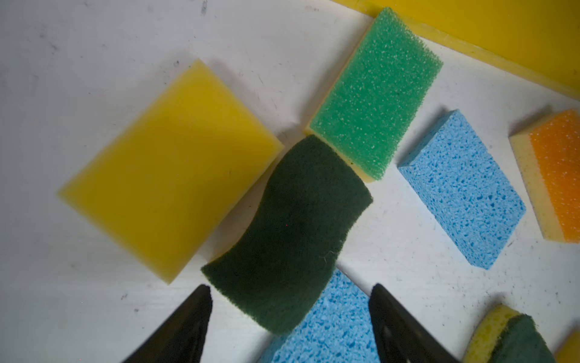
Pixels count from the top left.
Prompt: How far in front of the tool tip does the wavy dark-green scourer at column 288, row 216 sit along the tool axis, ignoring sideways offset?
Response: 4.6 centimetres

